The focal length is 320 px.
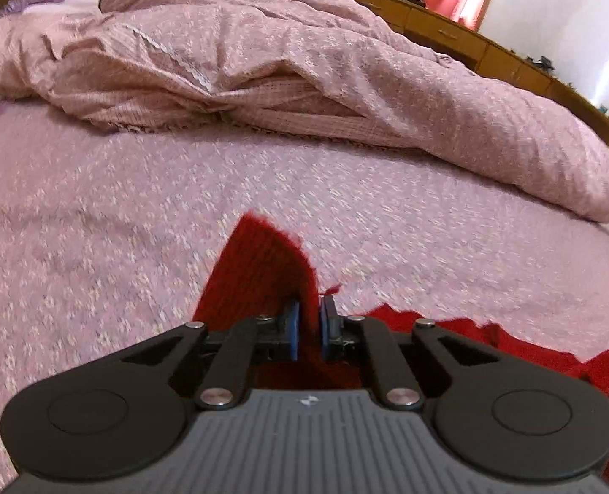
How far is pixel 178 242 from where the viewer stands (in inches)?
11.46

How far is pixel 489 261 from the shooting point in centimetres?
37.8

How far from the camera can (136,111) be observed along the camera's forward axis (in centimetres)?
38.6

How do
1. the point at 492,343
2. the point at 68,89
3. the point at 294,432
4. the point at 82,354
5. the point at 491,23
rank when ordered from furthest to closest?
the point at 491,23
the point at 68,89
the point at 492,343
the point at 82,354
the point at 294,432

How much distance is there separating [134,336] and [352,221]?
264 mm

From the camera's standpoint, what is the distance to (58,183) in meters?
0.297

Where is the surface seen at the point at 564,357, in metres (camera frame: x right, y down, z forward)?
(0.308, 0.138, 0.265)

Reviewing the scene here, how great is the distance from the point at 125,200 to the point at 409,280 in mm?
323

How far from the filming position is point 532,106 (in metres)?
0.507

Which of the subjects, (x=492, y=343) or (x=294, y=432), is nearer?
(x=294, y=432)

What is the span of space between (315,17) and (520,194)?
0.641 m

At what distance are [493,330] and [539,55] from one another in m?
2.732

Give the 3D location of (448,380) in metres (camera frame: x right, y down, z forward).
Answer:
(0.034, 0.033, 0.066)

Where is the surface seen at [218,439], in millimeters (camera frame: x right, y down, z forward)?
(-16, 36, 49)

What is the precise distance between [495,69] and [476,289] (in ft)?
7.152

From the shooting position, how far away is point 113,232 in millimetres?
276

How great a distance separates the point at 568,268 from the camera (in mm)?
413

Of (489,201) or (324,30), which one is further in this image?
(489,201)

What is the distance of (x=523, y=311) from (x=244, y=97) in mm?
466

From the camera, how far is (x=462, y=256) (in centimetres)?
37.1

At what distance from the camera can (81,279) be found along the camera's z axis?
0.233 m

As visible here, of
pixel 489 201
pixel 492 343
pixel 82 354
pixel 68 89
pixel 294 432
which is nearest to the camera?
pixel 294 432

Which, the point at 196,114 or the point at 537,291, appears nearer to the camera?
the point at 537,291
